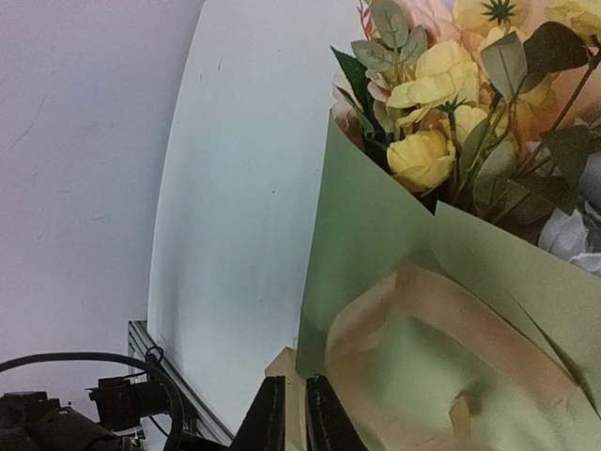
1. Given the gripper's current pointing direction, how far ahead of the fingertips is the tan ribbon seen at column 426, row 296? I need it in centimeters. Answer in a sentence.
Looking down the gripper's axis, the fingertips are behind the tan ribbon seen at column 426, row 296 by 6.5 cm.
2. Which way should I jog the tool to line it up with the tan ribbon seen at column 426, row 296, left or right? Answer in a sentence.
For alignment with the tan ribbon seen at column 426, row 296, the direction of travel is right.
